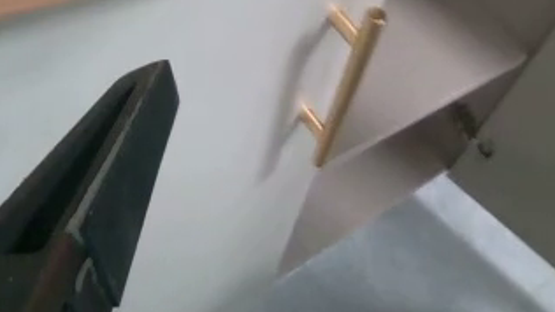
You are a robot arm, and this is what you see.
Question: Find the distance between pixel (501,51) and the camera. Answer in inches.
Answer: 28.2

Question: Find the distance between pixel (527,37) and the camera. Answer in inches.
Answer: 28.3

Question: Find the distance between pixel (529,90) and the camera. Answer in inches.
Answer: 29.4

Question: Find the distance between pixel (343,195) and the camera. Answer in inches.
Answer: 35.2

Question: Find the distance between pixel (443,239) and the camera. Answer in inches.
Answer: 39.4

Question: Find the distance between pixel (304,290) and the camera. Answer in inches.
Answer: 35.5

